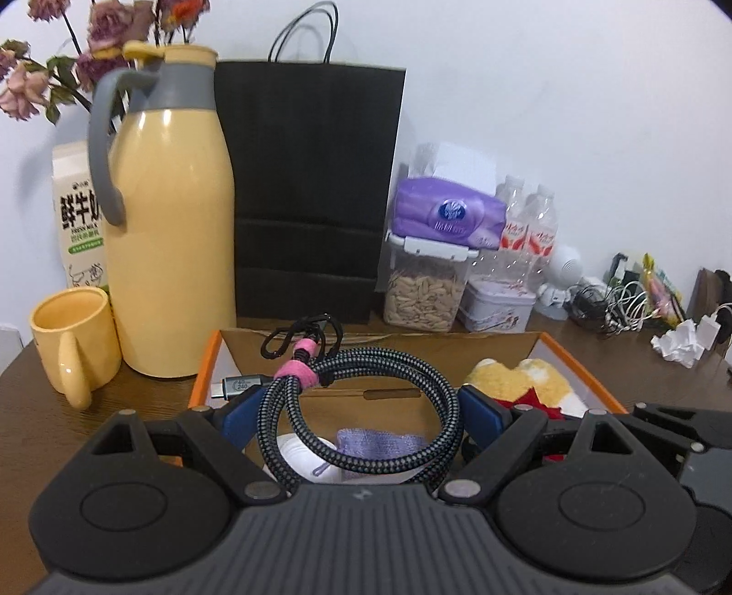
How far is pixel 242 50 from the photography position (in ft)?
1.22

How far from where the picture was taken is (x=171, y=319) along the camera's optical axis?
27.5 cm

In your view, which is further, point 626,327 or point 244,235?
point 626,327

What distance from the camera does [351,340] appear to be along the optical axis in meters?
0.29

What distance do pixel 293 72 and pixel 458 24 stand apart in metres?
0.29

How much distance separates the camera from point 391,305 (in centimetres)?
44.6

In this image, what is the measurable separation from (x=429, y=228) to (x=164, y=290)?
0.29 m

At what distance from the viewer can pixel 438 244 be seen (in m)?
0.39

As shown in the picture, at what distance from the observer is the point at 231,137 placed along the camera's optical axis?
1.137ft

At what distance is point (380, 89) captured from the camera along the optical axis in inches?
12.95

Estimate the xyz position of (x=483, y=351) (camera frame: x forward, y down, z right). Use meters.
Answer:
(0.331, 0.045, 0.121)

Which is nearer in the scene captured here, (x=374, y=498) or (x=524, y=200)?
(x=374, y=498)

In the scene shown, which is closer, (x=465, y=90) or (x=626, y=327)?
(x=465, y=90)

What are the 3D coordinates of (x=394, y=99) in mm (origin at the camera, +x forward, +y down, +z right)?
(334, -234, 34)

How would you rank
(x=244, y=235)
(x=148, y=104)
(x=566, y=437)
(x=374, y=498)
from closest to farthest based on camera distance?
1. (x=374, y=498)
2. (x=566, y=437)
3. (x=148, y=104)
4. (x=244, y=235)

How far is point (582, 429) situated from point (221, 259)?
309 millimetres

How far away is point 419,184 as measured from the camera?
0.39 m

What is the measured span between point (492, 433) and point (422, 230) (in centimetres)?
31.9

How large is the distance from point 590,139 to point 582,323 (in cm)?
35.5

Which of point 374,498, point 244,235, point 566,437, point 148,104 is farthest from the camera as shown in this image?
point 244,235

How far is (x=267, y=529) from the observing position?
0.157 ft

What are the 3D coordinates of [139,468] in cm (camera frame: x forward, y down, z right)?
(5.7, 3.5, -4.9)

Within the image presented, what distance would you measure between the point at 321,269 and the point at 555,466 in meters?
0.38
